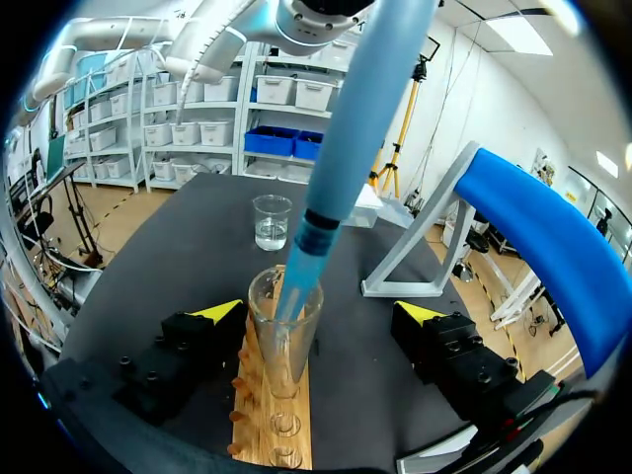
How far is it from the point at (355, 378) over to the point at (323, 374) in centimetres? That's roughly 3.9 centimetres.
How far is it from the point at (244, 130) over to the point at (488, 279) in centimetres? That's roughly 280.7 centimetres.
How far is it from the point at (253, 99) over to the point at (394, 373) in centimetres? That's roughly 189.9 centimetres.
